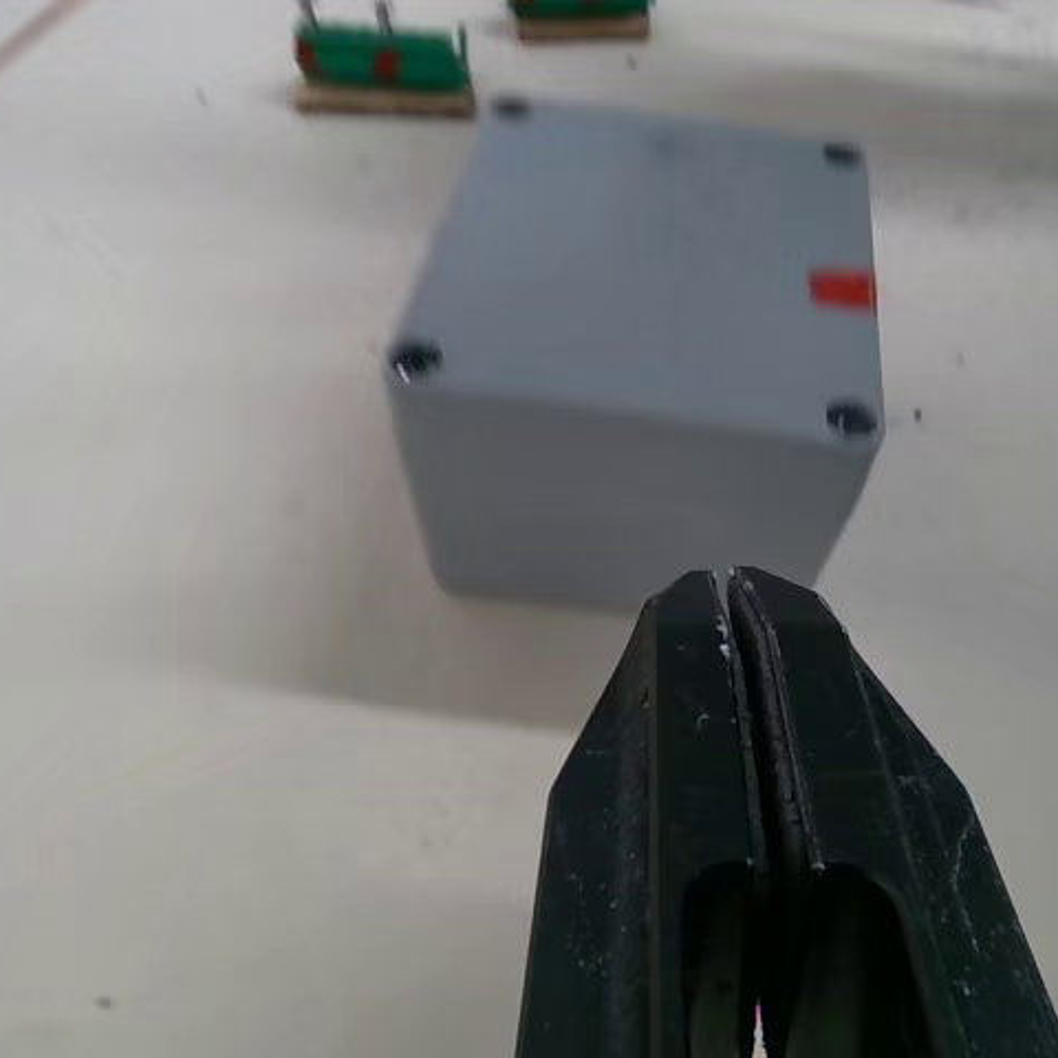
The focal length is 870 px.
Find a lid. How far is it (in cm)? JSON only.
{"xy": [662, 263], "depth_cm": 13.4}
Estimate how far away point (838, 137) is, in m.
0.265
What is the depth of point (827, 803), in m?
0.060
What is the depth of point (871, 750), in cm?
6.5
